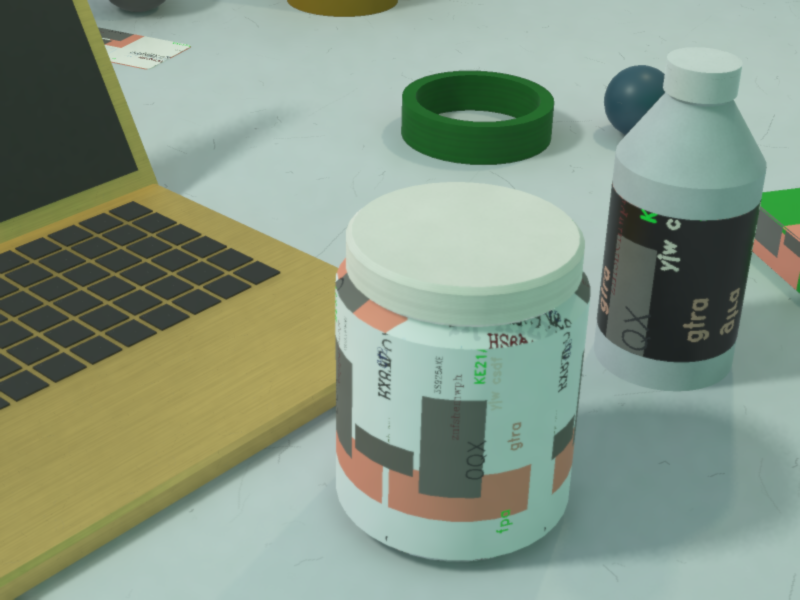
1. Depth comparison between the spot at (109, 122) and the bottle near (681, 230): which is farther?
The spot at (109, 122)
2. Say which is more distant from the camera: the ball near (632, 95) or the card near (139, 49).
The card
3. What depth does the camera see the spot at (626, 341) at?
57.8 cm
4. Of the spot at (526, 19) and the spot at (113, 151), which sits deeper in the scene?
The spot at (526, 19)
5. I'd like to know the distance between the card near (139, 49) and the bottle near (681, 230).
51.6 cm
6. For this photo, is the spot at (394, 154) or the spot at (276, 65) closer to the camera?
The spot at (394, 154)
